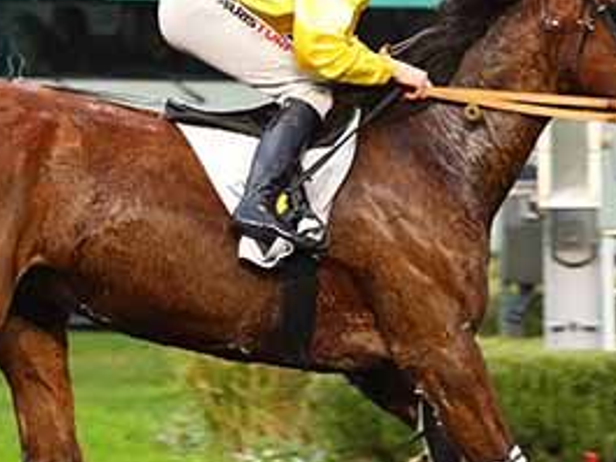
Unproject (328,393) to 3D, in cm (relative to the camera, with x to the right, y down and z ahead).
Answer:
(8, 62, 2001)

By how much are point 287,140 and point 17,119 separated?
32.1 inches

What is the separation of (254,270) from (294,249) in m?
0.21

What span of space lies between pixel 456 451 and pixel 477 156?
855 mm

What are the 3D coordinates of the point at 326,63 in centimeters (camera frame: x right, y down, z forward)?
(5, -47, 1459)

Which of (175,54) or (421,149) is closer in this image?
(421,149)

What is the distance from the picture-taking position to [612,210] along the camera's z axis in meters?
33.9

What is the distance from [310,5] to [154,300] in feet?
3.21

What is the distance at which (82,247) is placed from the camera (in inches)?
586

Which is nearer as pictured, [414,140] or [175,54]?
[414,140]

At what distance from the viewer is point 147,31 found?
112 ft

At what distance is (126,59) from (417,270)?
19416 mm

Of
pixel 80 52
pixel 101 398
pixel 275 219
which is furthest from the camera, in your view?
pixel 80 52

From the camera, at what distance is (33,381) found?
50.7 feet

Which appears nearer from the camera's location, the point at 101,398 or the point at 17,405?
the point at 17,405

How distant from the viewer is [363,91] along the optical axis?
15.3m

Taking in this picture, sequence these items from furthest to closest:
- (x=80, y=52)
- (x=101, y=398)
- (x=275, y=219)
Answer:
(x=80, y=52) > (x=101, y=398) > (x=275, y=219)

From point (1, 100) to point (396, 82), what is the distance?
114 centimetres

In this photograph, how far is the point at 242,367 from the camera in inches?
843

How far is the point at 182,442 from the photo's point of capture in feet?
71.5

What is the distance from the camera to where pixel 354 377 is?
51.2 feet

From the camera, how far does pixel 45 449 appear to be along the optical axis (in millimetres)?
15350

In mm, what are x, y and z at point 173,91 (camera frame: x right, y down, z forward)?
(-884, -915, 34303)
